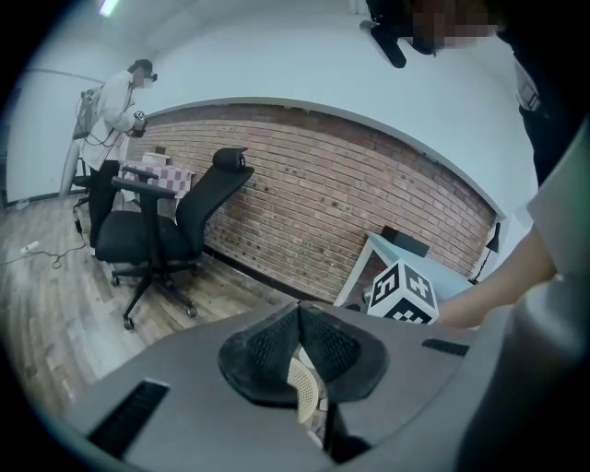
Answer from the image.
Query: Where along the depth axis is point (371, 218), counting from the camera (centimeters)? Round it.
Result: Estimated at 89 cm.
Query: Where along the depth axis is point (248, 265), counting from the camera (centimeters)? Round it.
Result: Estimated at 121 cm.
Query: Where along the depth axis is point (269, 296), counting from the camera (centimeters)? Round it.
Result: Estimated at 108 cm.
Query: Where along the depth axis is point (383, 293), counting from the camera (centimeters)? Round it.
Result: Estimated at 15 cm.
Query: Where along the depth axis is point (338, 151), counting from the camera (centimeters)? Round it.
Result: Estimated at 85 cm.
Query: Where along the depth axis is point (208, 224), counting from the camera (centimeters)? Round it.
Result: Estimated at 122 cm.
